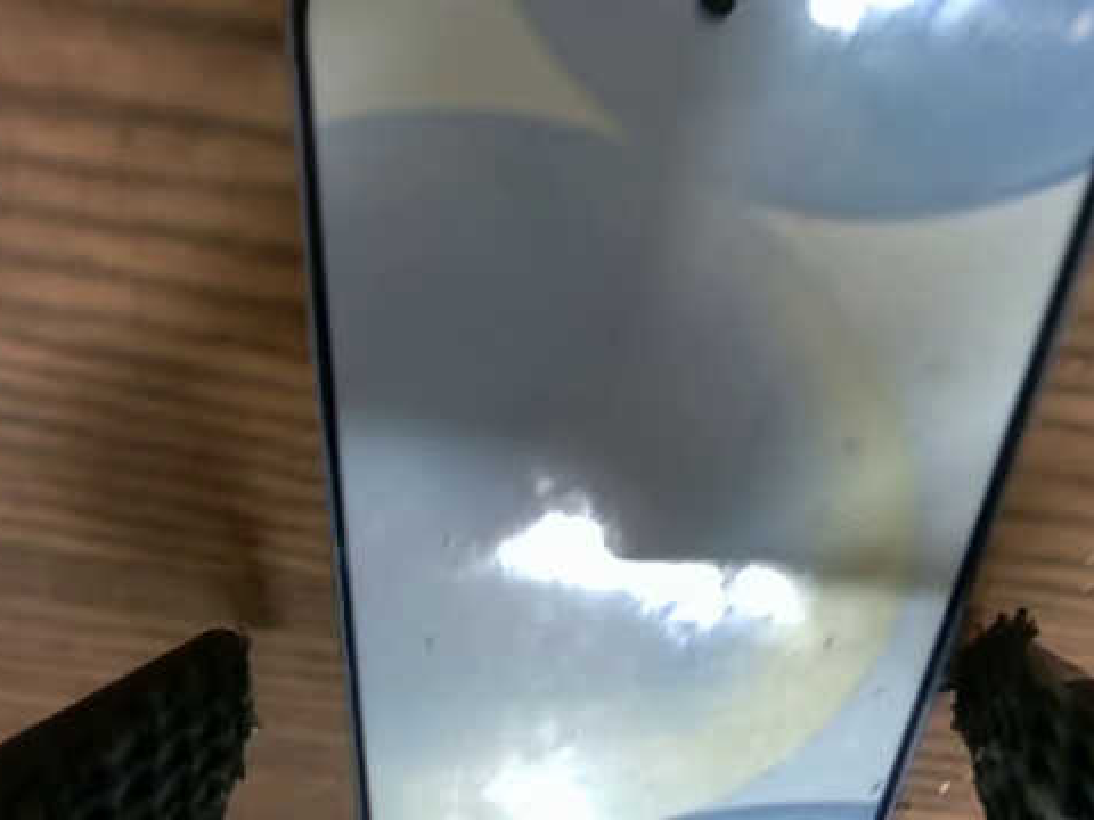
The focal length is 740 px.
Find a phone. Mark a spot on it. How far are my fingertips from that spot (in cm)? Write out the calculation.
Where the fingertips would meet: pixel (580, 673), depth ~ 9.5 cm
Phone: pixel (700, 219), depth ~ 7.7 cm
Ahead = object depth - fingertip depth = 7.7 - 9.5 = -1.8 cm
Right of the fingertips ~ 1.3 cm
Down from the fingertips ~ -5.4 cm
Distance = sqrt(ahead**2 + right**2 + down**2) = sqrt((-1.8)**2 + 1.3**2 + (-5.4)**2) = 5.8 cm
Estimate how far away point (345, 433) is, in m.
0.09
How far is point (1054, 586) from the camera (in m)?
0.10
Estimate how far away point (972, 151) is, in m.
0.07
